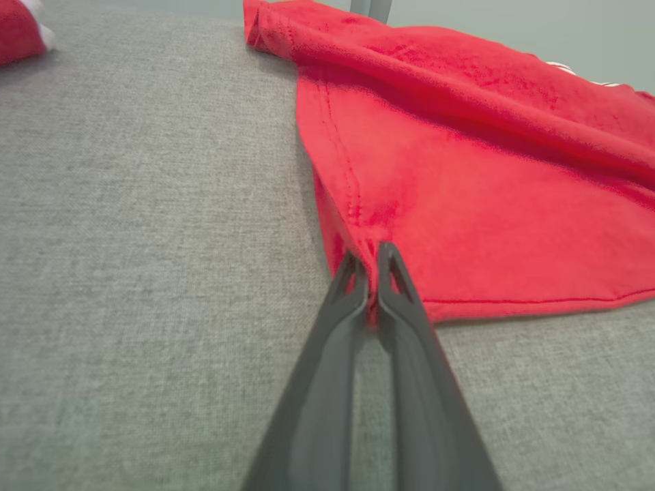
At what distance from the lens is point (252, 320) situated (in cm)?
10.0

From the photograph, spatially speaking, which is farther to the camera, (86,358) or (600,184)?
(600,184)

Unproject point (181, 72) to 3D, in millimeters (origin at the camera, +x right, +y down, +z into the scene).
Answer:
(-74, -89, 174)

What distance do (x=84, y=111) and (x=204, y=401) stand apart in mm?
131

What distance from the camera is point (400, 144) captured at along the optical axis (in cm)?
16.0

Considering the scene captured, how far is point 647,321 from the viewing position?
0.388 feet

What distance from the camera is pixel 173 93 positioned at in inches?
6.32

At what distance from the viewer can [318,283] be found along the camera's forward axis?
11.0cm

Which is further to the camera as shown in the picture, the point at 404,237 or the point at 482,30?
the point at 482,30

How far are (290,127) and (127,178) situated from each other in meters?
0.071

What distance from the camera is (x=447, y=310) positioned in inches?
4.27

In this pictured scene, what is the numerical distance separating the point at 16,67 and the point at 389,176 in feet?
0.582

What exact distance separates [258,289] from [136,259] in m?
0.038

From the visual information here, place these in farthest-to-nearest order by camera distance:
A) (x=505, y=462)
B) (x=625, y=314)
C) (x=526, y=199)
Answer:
(x=526, y=199), (x=625, y=314), (x=505, y=462)

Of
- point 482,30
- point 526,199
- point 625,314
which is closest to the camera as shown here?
point 625,314

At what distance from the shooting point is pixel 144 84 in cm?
16.2

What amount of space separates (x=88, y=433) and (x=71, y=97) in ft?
0.451

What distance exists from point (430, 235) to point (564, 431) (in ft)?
0.248

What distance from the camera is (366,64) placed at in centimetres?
18.2

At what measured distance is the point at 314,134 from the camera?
0.498 feet

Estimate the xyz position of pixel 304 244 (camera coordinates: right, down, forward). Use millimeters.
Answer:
(-8, 0, 118)

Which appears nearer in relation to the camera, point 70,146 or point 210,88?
point 70,146

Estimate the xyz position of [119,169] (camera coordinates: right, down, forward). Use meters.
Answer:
(-0.075, -0.028, 0.126)
